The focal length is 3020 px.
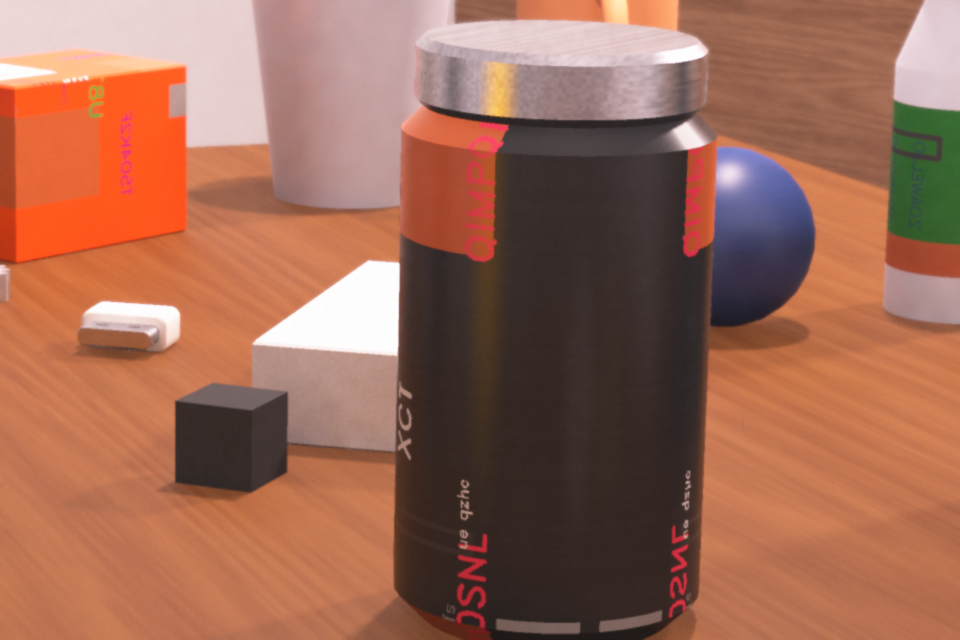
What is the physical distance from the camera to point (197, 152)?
1.258 metres

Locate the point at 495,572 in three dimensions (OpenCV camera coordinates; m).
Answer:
(0.003, 0.053, 0.636)

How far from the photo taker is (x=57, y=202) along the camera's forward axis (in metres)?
1.036

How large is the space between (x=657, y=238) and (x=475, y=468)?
0.062 m

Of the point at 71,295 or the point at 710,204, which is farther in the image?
the point at 71,295

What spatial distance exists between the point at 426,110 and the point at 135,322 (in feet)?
0.928

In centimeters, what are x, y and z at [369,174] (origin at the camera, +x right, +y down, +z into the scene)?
(-4.2, -5.5, 113.8)

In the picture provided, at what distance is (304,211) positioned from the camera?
113.4cm

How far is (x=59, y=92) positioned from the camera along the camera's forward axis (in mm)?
1029

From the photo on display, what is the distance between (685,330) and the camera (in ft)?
2.088

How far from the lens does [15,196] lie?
1021 mm

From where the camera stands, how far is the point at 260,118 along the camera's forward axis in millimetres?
5282

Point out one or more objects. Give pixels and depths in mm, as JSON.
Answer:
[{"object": "cube", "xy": [231, 437], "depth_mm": 757}, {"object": "jar", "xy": [553, 330], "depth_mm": 622}]

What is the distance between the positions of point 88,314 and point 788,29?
4200 millimetres

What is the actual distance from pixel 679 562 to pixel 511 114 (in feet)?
0.346

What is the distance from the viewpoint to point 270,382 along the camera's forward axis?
0.801 metres

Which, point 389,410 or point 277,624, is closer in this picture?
point 277,624

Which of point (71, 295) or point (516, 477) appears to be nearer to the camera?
point (516, 477)
